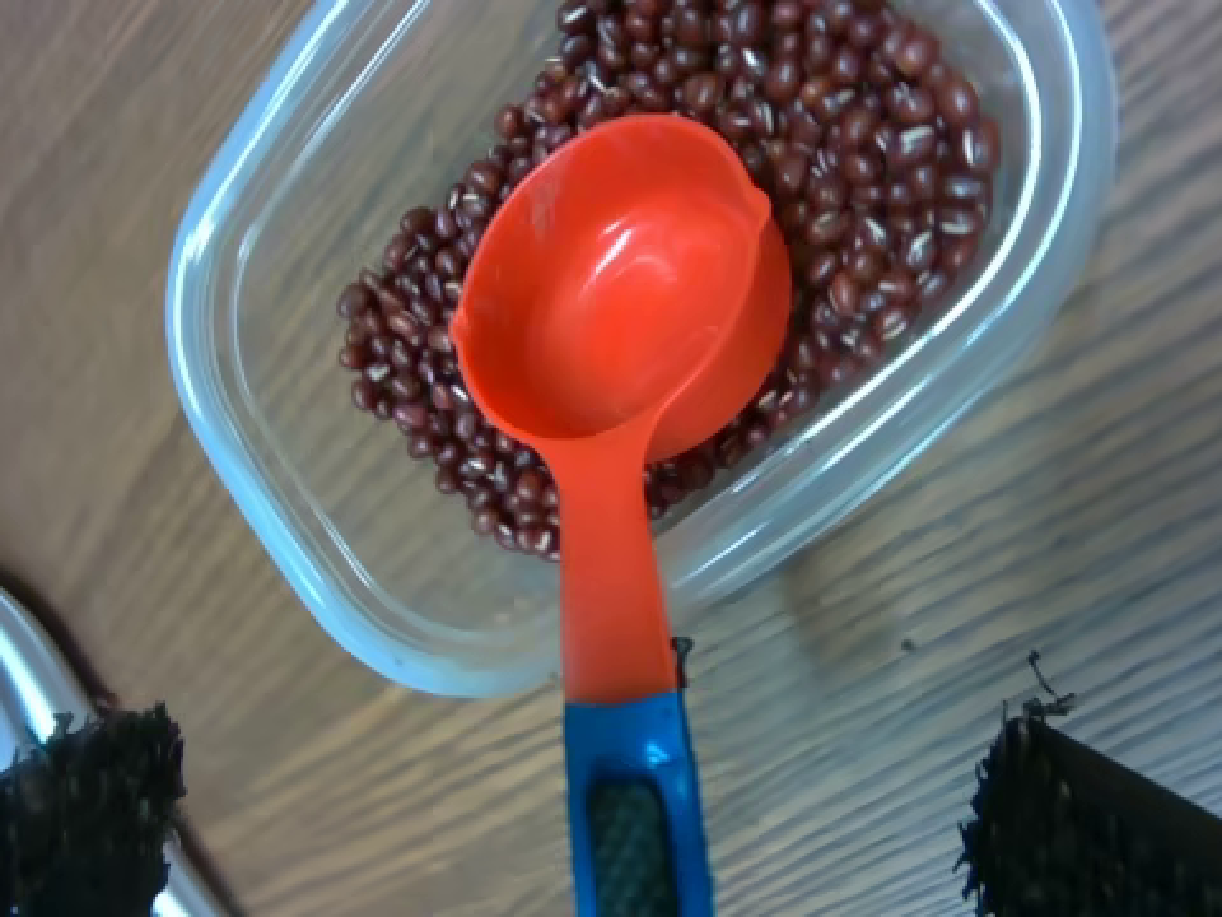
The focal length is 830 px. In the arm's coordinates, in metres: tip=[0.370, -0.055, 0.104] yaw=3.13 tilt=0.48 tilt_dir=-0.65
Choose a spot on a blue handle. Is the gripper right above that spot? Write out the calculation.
Blue handle: pixel (632, 765)
Spot straight below the gripper: (662, 669)
Error right in the image ≈ -0.003 m
Error up in the image ≈ -0.014 m
Image right, in the arm's axes = (cos(yaw), sin(yaw)) = (cos(3.13), sin(3.13)) = (-1.000, 0.012)
Image up, in the arm's axes = (-sin(yaw), cos(yaw)) = (-0.012, -1.000)
Move = error right · image right + error up · image up = -0.003 · (-1.000, 0.012) + (-0.014) · (-0.012, -1.000) = (0.003, 0.014) m
Goal = tip + move = (0.370, -0.055) + (0.003, 0.014) = (0.373, -0.041) m
Length of the move = √(0.003² + 0.014²) = 0.014 m
Lined up (within 0.02 m)? 0.014 < 0.02, so yes
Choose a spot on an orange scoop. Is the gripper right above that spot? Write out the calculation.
Orange scoop: pixel (622, 319)
Spot straight below the gripper: (662, 669)
Error right in the image ≈ -0.025 m
Error up in the image ≈ 0.050 m
Image right, in the arm's axes = (cos(yaw), sin(yaw)) = (cos(3.13), sin(3.13)) = (-1.000, 0.012)
Image up, in the arm's axes = (-sin(yaw), cos(yaw)) = (-0.012, -1.000)
Move = error right · image right + error up · image up = -0.025 · (-1.000, 0.012) + 0.050 · (-0.012, -1.000) = (0.024, -0.050) m
Goal = tip + move = (0.370, -0.055) + (0.024, -0.050) = (0.394, -0.105) m
Length of the move = √(0.024² + (-0.050)²) = 0.055 m
Lined up (within 0.02 m)? 0.055 ≥ 0.02, so no
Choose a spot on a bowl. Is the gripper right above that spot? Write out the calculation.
Bowl: pixel (383, 602)
Spot straight below the gripper: (662, 669)
Error right in the image ≈ -0.063 m
Error up in the image ≈ -0.005 m, after correcting for the viewing angle (in raw pixels, the point is above the landing spot)
Image right, in the arm's axes = (cos(yaw), sin(yaw)) = (cos(3.13), sin(3.13)) = (-1.000, 0.012)
Image up, in the arm's axes = (-sin(yaw), cos(yaw)) = (-0.012, -1.000)
Move = error right · image right + error up · image up = -0.063 · (-1.000, 0.012) + (-0.005) · (-0.012, -1.000) = (0.063, 0.004) m
Goal = tip + move = (0.370, -0.055) + (0.063, 0.004) = (0.433, -0.051) m
Length of the move = √(0.063² + 0.004²) = 0.063 m
Lined up (within 0.02 m)? 0.063 ≥ 0.02, so no
